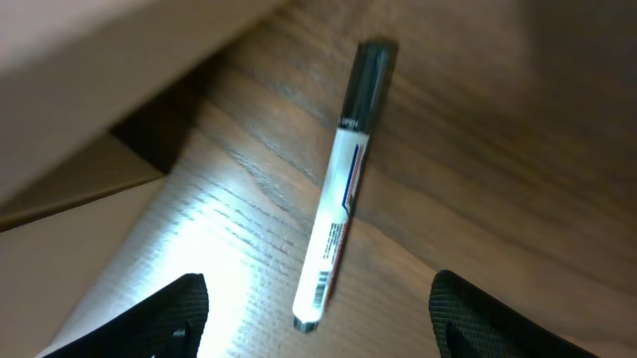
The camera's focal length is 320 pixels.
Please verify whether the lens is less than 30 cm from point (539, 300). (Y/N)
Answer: Y
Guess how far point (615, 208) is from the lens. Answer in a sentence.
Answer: That's 15.1 cm.
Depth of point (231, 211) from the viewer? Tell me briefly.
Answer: Somewhere near 16.4 cm.
